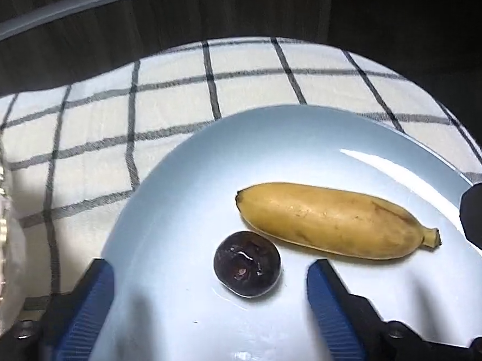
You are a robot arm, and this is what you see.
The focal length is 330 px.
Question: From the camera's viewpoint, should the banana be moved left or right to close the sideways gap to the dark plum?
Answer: Left.

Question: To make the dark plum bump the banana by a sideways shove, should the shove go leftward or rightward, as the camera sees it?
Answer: Rightward.

